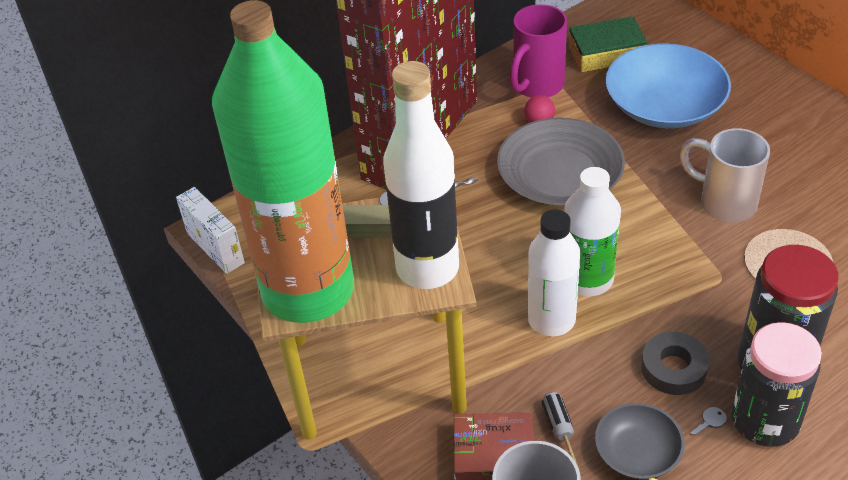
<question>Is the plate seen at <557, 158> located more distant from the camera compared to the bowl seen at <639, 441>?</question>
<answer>yes</answer>
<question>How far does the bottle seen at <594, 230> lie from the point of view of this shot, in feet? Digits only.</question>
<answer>3.9</answer>
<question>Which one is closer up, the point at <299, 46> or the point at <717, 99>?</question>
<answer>point at <717, 99></answer>
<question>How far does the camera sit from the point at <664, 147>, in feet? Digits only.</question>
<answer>4.7</answer>
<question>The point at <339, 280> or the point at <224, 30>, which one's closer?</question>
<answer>point at <339, 280></answer>
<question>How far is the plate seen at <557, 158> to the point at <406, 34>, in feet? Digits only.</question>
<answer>0.9</answer>
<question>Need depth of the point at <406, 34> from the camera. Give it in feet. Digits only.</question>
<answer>4.2</answer>
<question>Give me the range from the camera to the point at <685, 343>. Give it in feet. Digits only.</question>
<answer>3.9</answer>
